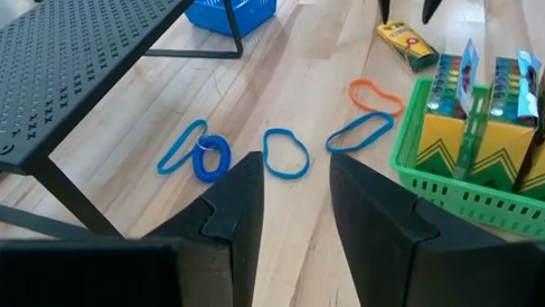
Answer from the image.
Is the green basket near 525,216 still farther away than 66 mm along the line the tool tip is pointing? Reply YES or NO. YES
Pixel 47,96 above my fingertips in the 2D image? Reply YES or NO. YES
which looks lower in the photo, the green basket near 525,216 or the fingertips the green basket near 525,216
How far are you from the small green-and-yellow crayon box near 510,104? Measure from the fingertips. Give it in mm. 193 mm
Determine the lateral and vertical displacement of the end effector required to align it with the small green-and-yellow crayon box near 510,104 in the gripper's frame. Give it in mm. 147 mm right, then 21 mm down
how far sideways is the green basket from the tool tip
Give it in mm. 166 mm right
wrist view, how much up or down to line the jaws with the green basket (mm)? 97 mm down
